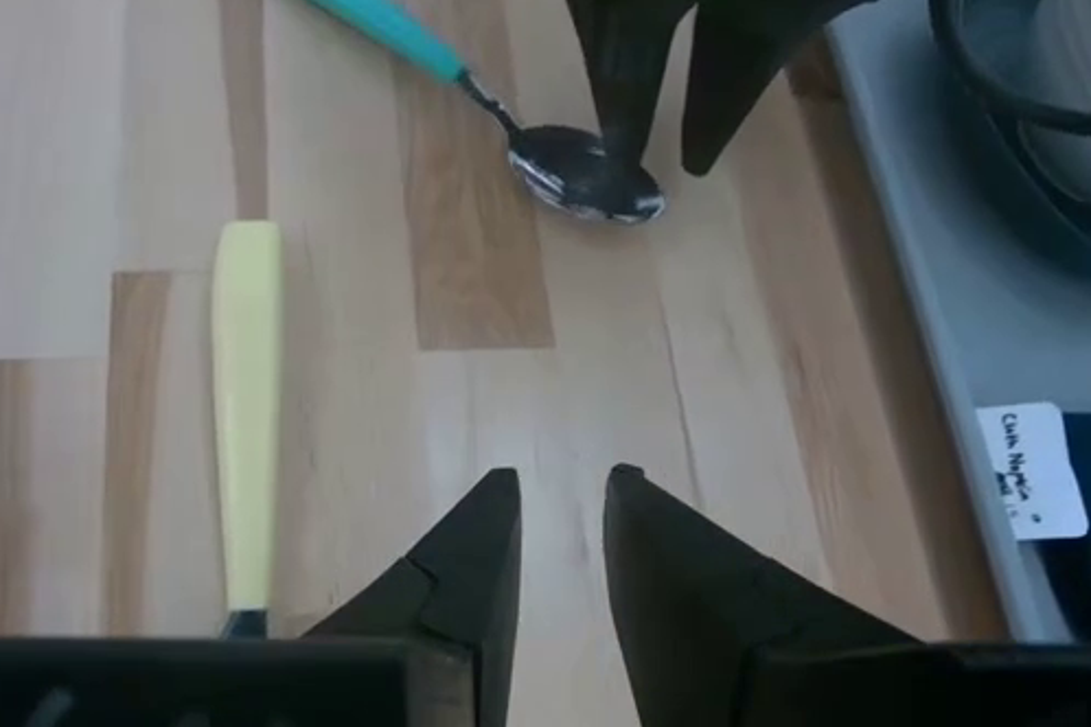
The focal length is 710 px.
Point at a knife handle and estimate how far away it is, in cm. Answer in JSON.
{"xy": [246, 401], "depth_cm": 19.5}
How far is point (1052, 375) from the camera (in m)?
0.298
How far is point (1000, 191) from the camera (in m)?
0.304
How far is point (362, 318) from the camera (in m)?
0.221
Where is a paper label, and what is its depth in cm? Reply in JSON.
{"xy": [1028, 467], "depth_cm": 26.1}
